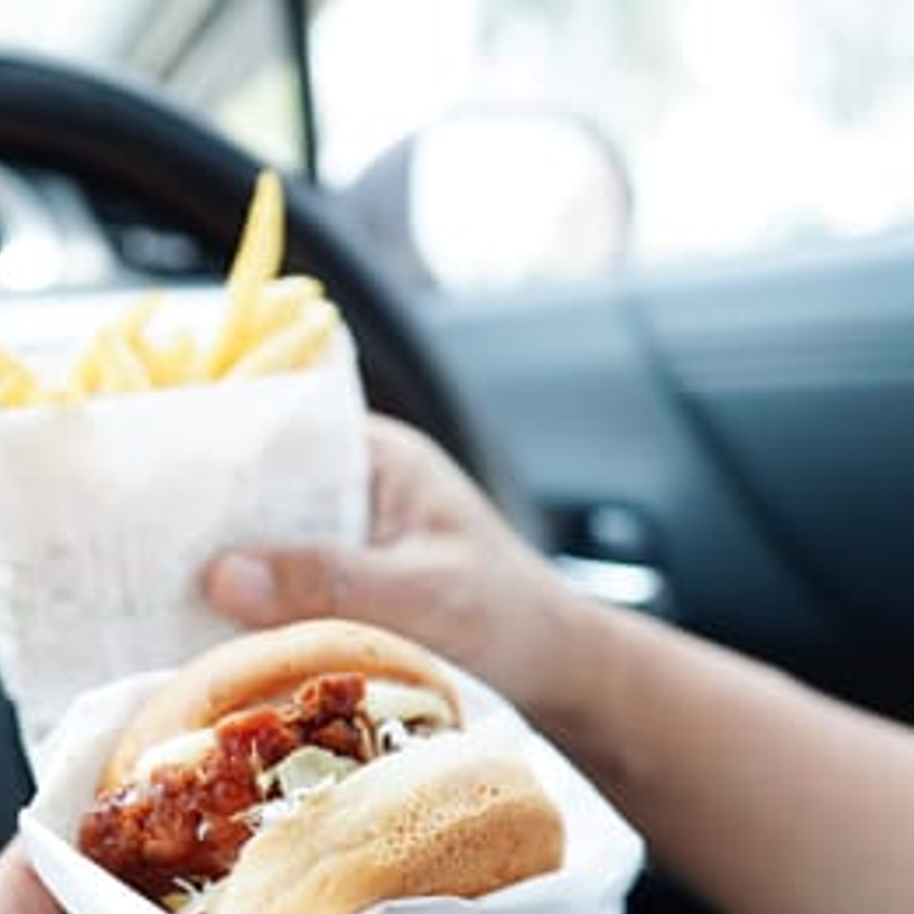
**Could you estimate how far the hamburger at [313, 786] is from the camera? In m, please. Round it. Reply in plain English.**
The hamburger at [313, 786] has a depth from the camera of 0.52 m.

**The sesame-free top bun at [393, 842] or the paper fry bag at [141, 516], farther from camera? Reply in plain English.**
Of the sesame-free top bun at [393, 842] and the paper fry bag at [141, 516], the camera is farther from the paper fry bag.

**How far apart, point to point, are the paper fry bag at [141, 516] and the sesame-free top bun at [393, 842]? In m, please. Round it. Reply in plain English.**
The distance of the paper fry bag at [141, 516] from the sesame-free top bun at [393, 842] is about 0.13 m.

